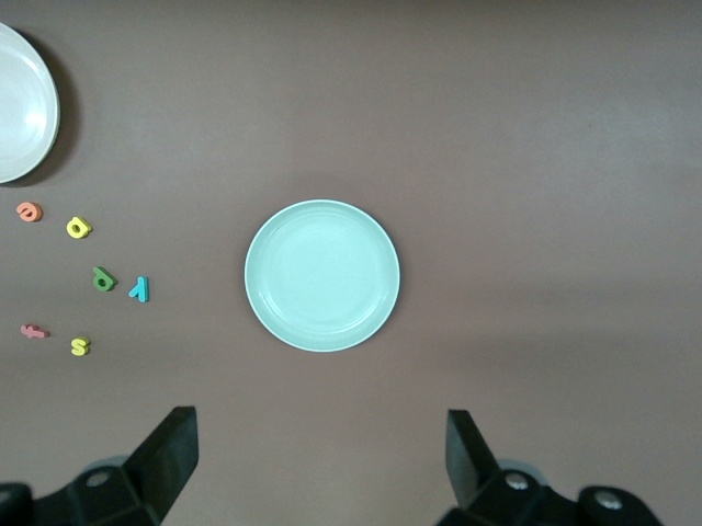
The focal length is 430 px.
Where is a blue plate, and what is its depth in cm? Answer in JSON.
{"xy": [323, 265], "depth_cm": 55.9}
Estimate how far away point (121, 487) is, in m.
0.105
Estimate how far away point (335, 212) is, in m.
0.539
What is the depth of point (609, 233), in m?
0.545
